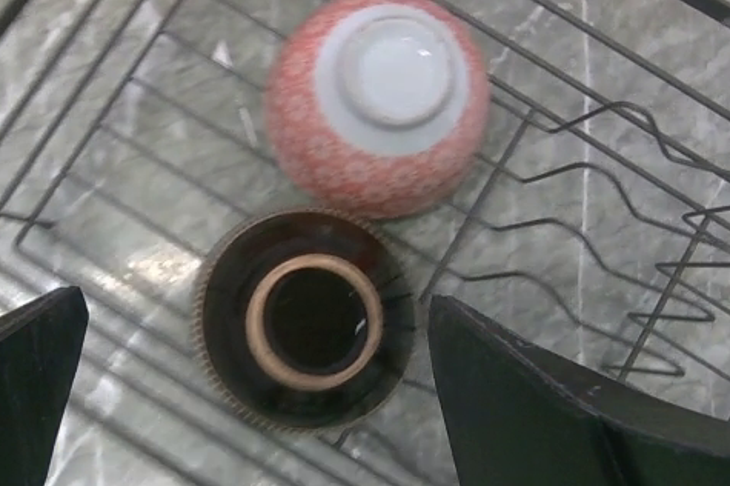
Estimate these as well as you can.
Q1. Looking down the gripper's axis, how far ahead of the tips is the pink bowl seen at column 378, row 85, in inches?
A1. around 5.2 in

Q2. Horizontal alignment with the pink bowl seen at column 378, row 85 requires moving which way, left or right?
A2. right

